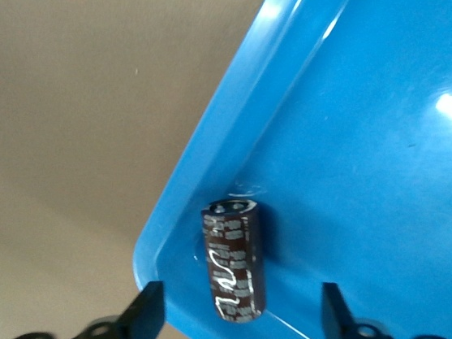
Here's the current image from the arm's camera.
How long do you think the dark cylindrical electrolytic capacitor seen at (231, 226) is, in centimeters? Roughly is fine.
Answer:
My estimate is 6 centimeters.
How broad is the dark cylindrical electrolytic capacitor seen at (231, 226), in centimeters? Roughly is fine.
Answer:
Maybe 3 centimeters.
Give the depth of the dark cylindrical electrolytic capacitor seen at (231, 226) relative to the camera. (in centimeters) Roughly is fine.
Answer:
Roughly 15 centimeters from the viewpoint.
